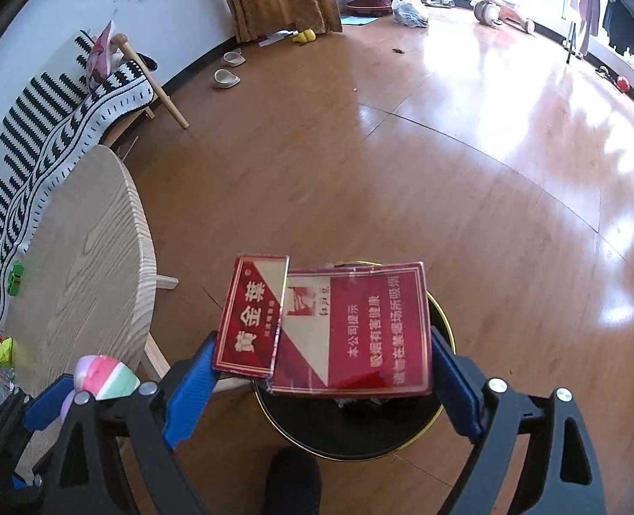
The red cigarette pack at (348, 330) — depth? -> 3.8 in.
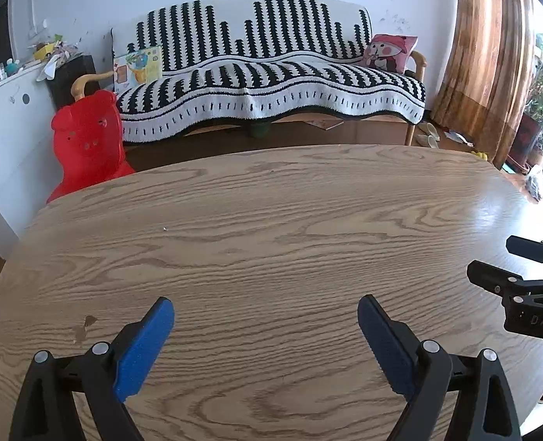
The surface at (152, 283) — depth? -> 8.9 in.
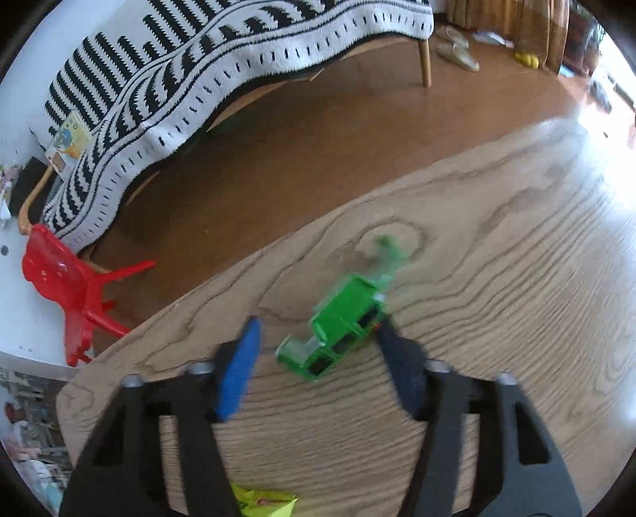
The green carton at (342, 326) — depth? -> 4.0 in.
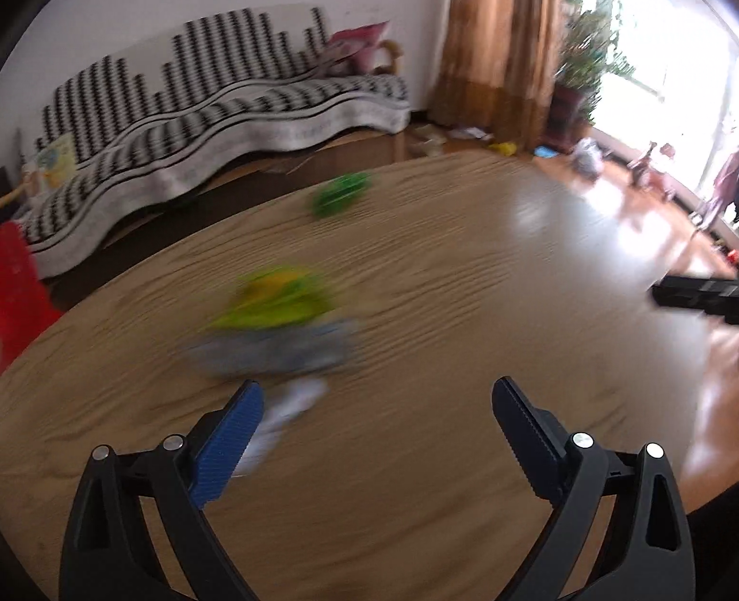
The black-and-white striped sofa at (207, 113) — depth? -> 26.0 in.
